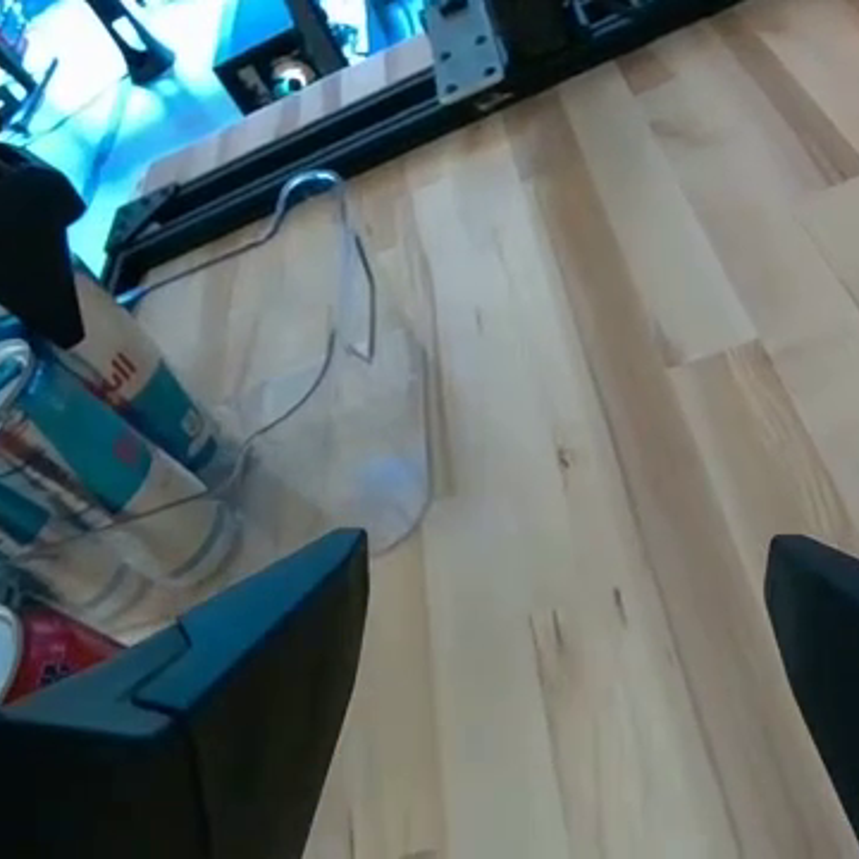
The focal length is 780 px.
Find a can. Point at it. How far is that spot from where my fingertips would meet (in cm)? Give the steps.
Where the fingertips would meet: at (573, 572), depth ≈ 11.0 cm
Can: at (20, 418), depth ≈ 30.2 cm
Forward = object depth − fingertip depth = 30.2 − 11.0 = 19.2 cm
Right of the fingertips ≈ -20.0 cm
Down from the fingertips ≈ -2.7 cm
Straight-line distance = √(forward² + right² + down²) = √(19.2² + (-20.0)² + (-2.7)²) = 27.9 cm
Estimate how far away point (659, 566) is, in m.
0.31
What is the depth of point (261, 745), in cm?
7.1
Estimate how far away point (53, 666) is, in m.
0.24
